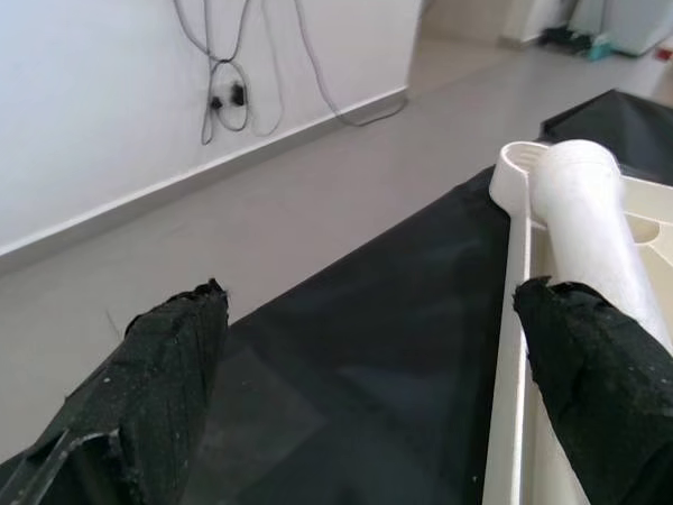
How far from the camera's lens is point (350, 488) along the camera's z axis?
0.616 ft

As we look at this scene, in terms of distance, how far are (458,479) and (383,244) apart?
0.15 metres

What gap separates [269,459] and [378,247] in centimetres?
15.4

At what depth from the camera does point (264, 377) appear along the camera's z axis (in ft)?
0.74

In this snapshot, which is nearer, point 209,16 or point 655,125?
point 655,125

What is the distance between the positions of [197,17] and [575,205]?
50.66 inches

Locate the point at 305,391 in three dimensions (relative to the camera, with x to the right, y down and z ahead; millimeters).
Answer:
(-15, 67, 220)

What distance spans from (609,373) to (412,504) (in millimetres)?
141

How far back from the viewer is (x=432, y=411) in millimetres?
216

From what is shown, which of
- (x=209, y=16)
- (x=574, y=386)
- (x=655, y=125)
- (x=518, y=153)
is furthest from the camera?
(x=209, y=16)

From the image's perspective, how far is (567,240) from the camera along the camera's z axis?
0.26 m

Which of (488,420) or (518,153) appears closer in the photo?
(488,420)

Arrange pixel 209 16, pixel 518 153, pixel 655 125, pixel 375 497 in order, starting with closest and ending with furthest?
1. pixel 375 497
2. pixel 518 153
3. pixel 655 125
4. pixel 209 16

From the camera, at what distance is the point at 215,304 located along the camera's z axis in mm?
99

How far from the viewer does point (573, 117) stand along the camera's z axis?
52.1 centimetres

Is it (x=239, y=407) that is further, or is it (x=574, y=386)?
(x=239, y=407)

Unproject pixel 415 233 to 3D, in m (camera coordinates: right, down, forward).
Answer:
(0.055, -0.013, 0.319)

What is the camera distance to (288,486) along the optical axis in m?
0.19

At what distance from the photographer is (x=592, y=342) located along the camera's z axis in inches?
3.01

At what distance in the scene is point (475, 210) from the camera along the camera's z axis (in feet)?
1.13

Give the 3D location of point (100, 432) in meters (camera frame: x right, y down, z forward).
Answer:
(-0.030, 0.023, 0.058)

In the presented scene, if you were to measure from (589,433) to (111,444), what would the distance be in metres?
0.07

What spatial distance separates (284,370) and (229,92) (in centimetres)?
139.5
